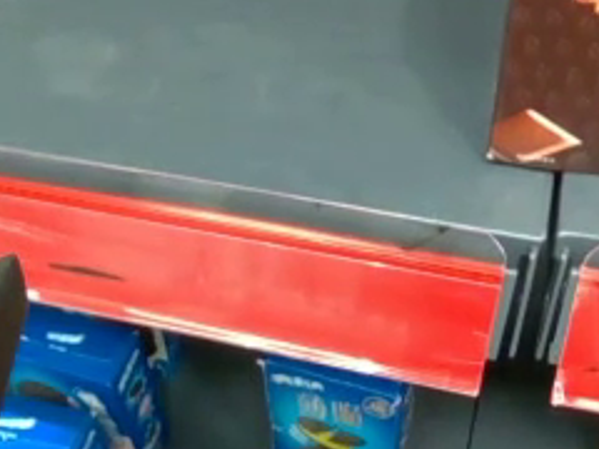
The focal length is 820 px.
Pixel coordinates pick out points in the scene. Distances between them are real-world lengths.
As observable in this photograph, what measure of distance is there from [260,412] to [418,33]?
0.398 meters

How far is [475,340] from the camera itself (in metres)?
0.239

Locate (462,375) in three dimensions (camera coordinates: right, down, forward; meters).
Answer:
(0.049, 0.046, 0.244)

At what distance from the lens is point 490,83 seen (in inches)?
11.00

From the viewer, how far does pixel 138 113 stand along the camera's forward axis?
278 mm

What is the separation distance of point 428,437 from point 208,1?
1.383 feet

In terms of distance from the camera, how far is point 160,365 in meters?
0.593

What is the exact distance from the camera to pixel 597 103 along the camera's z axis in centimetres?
22.7

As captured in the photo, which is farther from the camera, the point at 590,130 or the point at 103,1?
the point at 103,1

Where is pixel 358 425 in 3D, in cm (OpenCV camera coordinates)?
(3.9, 13.5, 53.6)

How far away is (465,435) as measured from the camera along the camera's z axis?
632mm

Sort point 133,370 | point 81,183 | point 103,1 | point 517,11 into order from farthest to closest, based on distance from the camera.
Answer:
point 133,370, point 103,1, point 81,183, point 517,11

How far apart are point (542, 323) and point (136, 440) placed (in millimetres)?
384

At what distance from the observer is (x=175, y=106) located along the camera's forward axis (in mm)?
279

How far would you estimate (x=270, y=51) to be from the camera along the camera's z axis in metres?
0.299

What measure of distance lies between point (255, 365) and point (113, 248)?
1.361 ft

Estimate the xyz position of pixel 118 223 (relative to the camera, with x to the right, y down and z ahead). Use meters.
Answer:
(-0.056, 0.000, 0.254)

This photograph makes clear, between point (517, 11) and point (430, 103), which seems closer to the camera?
point (517, 11)

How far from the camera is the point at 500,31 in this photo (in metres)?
0.302

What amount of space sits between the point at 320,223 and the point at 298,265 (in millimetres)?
14

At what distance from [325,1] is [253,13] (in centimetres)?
2.8

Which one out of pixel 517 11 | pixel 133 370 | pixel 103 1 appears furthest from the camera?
pixel 133 370

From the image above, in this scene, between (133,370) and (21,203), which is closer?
(21,203)
